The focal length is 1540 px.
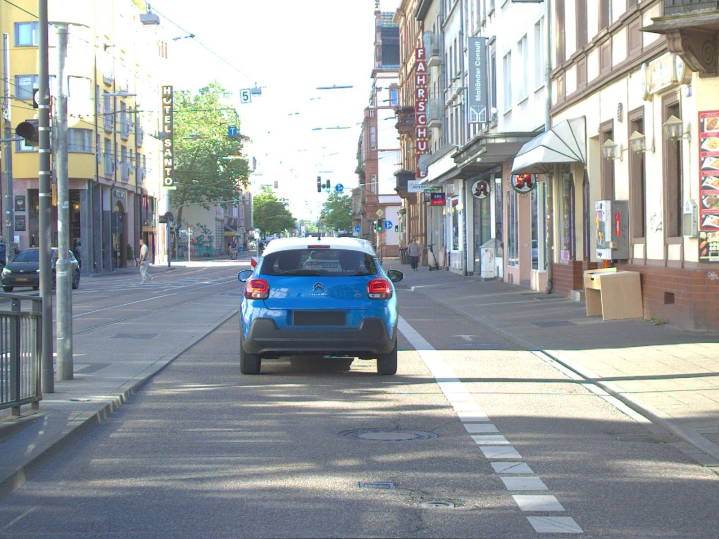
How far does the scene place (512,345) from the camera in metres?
21.5

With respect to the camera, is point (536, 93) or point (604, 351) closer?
point (604, 351)

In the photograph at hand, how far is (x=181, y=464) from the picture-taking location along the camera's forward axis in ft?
35.0

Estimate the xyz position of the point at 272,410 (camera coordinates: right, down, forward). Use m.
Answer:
(-0.77, 1.26, 13.79)

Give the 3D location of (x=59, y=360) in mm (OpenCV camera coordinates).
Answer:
(-2749, 823, 14088)

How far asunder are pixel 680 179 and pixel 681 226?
0.70 m

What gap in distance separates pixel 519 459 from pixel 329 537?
3240mm

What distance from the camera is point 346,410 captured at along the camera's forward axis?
13.9 m

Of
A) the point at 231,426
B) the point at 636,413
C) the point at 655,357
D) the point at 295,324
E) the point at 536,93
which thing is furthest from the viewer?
the point at 536,93

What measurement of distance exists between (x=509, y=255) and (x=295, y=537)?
4094 centimetres

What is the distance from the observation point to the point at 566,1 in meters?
35.0

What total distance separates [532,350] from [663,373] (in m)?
3.51

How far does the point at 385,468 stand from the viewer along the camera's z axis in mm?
10484

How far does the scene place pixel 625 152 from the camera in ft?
88.7

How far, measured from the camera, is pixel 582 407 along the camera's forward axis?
14211 mm

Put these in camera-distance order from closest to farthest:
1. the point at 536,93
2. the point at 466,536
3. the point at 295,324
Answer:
the point at 466,536 < the point at 295,324 < the point at 536,93

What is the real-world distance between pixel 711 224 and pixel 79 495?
550 inches

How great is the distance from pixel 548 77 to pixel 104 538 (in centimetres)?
3170

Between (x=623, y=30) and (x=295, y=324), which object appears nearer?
(x=295, y=324)

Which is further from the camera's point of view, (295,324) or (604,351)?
(604,351)

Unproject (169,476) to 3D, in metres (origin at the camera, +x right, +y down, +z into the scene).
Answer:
(-1.24, 1.33, 10.00)

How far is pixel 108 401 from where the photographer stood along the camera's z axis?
45.3ft

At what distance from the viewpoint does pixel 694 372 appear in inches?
665
